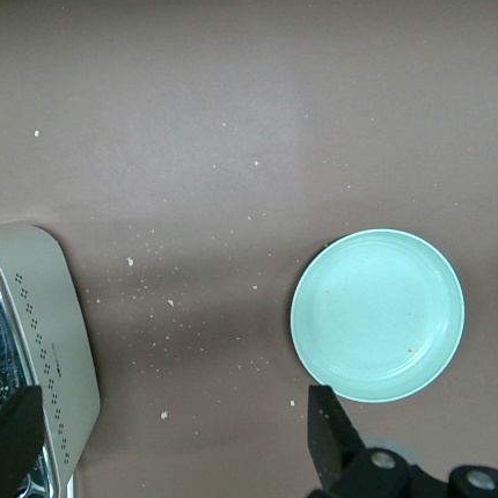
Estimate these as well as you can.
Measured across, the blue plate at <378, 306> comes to 0.199 m.
